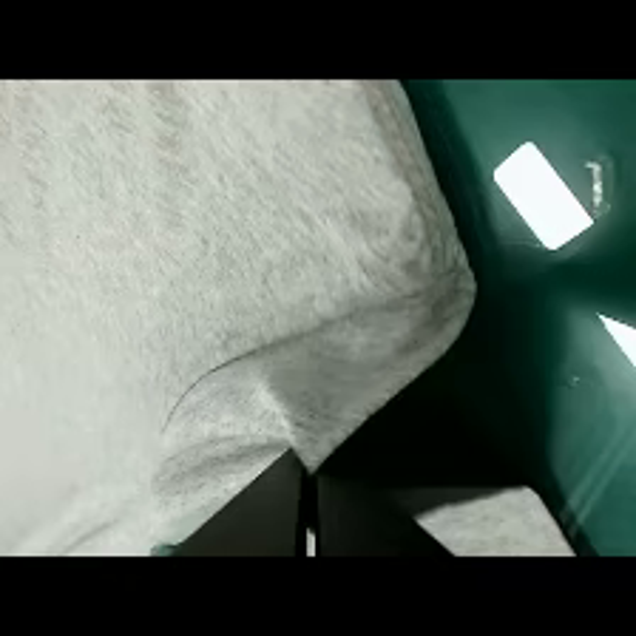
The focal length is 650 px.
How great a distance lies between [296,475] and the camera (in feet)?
0.462

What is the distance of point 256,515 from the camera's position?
122mm

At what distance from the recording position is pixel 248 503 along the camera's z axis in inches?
5.00

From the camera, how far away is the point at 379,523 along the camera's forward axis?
0.117 m

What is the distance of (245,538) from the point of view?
0.113m

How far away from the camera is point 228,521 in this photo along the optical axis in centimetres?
12.0
